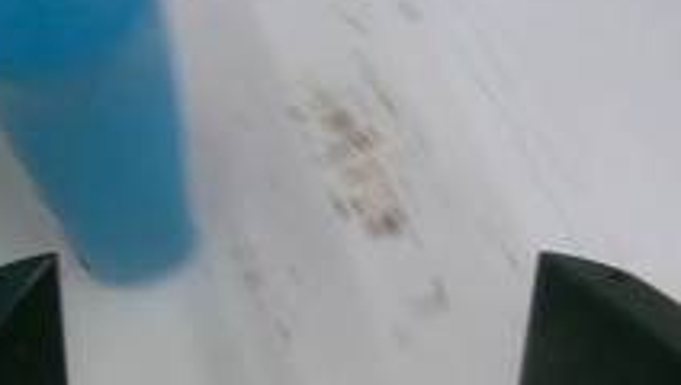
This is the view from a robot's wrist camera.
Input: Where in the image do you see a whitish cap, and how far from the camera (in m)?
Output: No whitish cap in view, so I can't say.
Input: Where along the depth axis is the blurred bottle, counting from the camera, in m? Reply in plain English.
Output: Roughly 0.128 m from the viewpoint.
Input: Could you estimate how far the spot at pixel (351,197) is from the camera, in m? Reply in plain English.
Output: The spot at pixel (351,197) sits about 0.268 m away.
